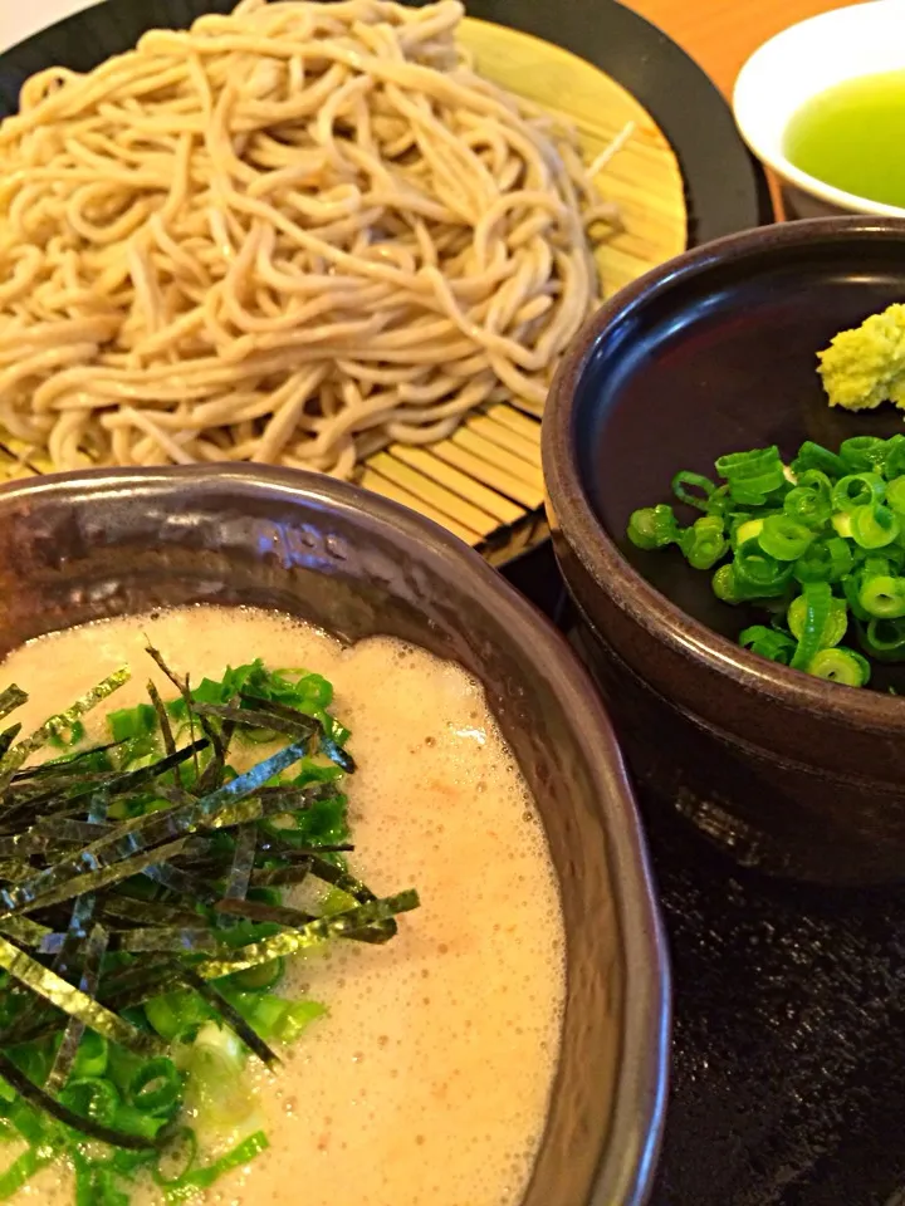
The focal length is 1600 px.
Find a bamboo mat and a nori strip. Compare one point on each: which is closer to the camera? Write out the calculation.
Bamboo mat: at (651, 233), depth ≈ 39.6 cm
Nori strip: at (311, 935), depth ≈ 22.6 cm
Comparison: 22.6 < 39.6
Answer: nori strip
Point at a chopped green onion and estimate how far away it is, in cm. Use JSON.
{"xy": [216, 1168], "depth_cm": 22.1}
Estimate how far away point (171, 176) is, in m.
0.388
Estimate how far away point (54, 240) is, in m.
0.391
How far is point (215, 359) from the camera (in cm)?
36.7
